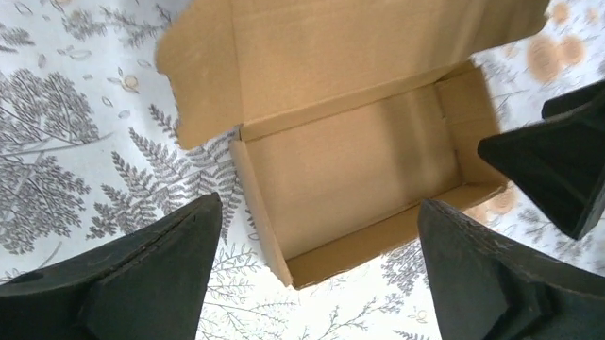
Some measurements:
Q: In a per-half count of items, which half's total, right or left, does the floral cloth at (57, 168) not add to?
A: right
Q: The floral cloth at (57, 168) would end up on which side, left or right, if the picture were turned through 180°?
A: right
